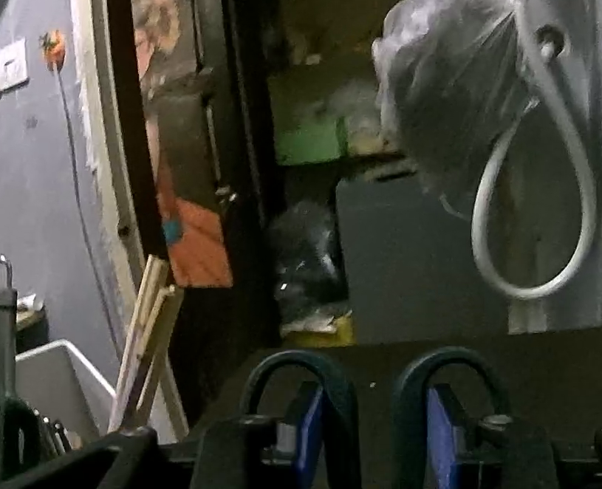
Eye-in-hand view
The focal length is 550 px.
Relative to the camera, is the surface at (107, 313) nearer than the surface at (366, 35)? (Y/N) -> Y
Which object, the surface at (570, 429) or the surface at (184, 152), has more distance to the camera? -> the surface at (184, 152)
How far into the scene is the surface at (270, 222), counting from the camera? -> 201 cm
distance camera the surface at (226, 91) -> 175 cm
